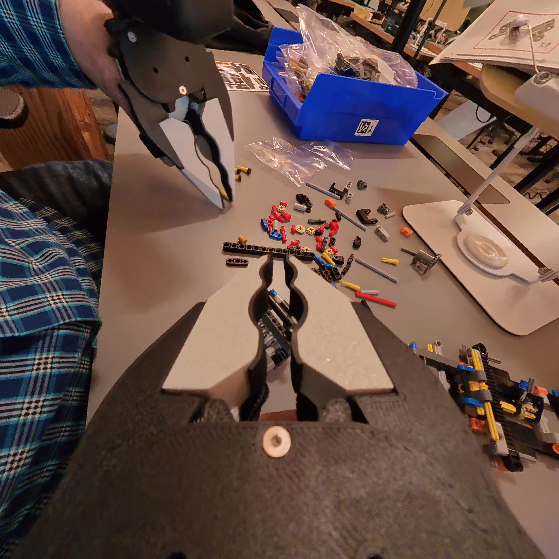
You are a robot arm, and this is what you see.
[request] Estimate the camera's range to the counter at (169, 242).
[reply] ~24.7 cm
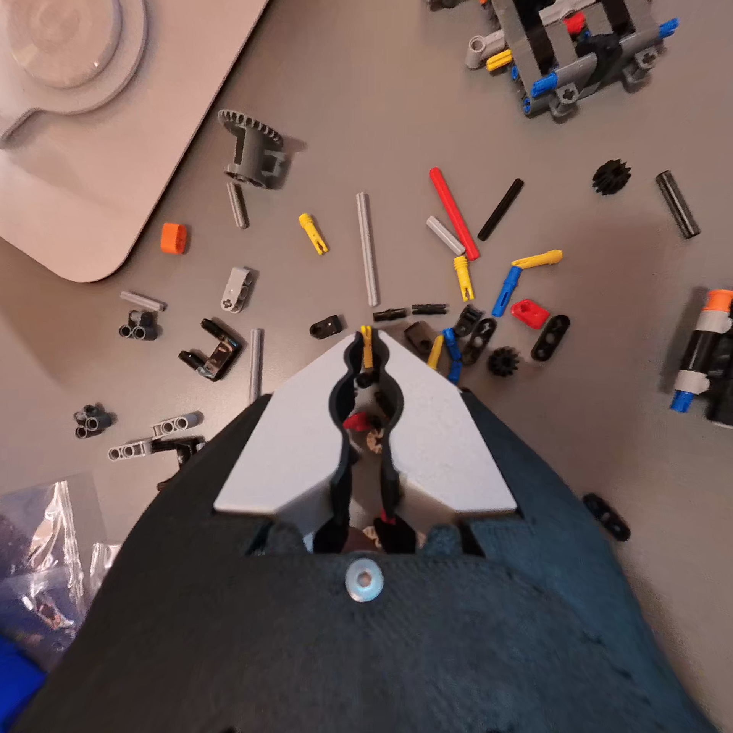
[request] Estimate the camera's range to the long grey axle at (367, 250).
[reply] ~14.9 cm
